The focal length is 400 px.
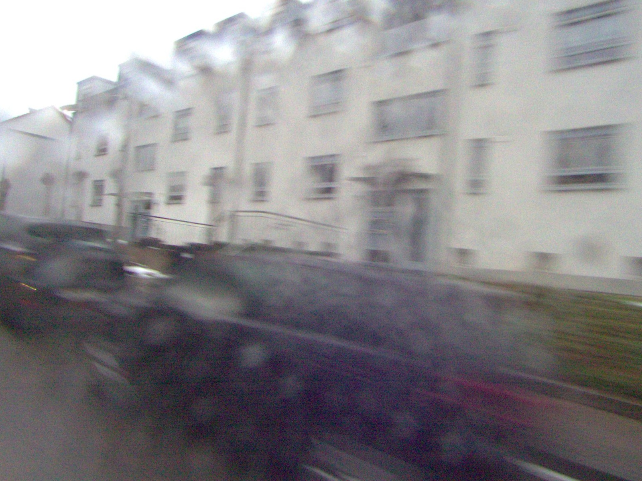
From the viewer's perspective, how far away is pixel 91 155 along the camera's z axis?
23.8m

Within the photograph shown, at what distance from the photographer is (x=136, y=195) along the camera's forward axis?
20440mm

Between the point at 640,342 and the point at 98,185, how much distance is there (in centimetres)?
2537

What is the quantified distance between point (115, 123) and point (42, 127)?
19.5 m

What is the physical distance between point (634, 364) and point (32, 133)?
43.5 meters

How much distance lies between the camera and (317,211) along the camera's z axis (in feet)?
43.2

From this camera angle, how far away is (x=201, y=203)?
674 inches

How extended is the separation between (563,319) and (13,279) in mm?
6864

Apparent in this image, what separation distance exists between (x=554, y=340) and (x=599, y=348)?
483 millimetres

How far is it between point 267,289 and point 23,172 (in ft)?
130

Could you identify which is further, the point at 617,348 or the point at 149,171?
the point at 149,171

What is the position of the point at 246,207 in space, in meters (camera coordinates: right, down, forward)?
(-2.78, -1.23, 15.32)

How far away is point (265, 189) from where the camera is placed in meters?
14.8

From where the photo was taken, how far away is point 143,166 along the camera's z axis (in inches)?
804

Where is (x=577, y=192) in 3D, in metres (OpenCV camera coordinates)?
(5.79, -1.05, 8.60)

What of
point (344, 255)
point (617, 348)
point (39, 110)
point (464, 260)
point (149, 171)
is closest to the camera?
point (617, 348)

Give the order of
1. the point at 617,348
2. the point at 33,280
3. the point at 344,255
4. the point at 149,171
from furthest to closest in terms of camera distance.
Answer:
1. the point at 149,171
2. the point at 344,255
3. the point at 33,280
4. the point at 617,348

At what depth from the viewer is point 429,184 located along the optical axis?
1084cm

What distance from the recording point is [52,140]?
118 feet

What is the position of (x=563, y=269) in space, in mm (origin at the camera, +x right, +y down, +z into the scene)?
(5525, 637, 8634)

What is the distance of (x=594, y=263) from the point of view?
8282 millimetres

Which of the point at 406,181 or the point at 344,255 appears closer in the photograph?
the point at 406,181

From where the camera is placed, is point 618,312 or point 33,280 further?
point 33,280
